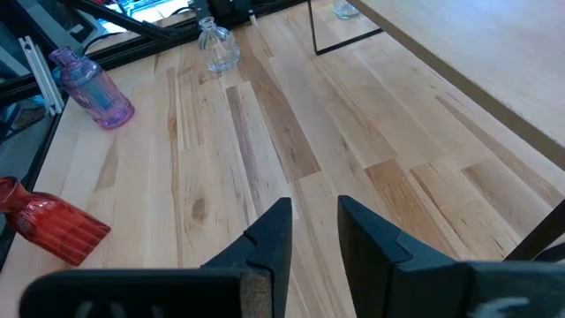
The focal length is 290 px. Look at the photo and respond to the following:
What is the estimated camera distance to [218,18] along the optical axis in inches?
24.10

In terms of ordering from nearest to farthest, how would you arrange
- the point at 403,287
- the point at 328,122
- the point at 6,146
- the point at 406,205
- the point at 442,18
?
1. the point at 403,287
2. the point at 442,18
3. the point at 406,205
4. the point at 328,122
5. the point at 6,146

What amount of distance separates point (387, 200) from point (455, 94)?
18.9cm

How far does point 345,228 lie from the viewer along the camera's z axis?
3.60 inches

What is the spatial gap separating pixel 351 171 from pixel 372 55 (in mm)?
237

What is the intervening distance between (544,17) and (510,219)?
170 millimetres

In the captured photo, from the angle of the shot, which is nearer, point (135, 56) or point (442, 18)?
point (442, 18)

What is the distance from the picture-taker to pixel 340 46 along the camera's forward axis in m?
0.501

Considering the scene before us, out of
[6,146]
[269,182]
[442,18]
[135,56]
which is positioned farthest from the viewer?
[135,56]

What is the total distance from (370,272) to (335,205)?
23.9 centimetres

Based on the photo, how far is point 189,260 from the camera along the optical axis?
0.994 feet

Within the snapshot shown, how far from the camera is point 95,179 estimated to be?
411 millimetres

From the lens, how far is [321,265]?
272 millimetres

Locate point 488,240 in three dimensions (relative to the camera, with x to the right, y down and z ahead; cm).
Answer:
(18.2, 7.3, 25.6)

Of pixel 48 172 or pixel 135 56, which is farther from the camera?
pixel 135 56

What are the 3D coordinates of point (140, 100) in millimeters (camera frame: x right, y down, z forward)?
(-268, -108, 522)

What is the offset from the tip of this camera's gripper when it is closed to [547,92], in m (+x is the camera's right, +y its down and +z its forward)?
(0.139, -0.057, 0.054)

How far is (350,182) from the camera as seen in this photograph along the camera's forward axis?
324mm

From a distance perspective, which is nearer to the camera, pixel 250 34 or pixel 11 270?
pixel 11 270

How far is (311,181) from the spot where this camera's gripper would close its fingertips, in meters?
0.227

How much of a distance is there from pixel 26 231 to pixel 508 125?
1.367ft

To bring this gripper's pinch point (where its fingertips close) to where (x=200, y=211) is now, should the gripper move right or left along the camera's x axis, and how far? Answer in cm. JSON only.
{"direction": "left", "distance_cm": 11.3}

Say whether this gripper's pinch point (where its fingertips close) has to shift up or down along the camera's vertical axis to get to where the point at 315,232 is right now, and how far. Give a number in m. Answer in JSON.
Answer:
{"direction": "down", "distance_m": 0.057}

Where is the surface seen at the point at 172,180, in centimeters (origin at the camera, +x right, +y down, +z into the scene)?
(-15.3, 2.8, 38.1)

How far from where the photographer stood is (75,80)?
0.421 m

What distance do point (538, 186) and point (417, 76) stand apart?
20.7 centimetres

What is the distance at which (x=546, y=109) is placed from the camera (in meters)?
0.156
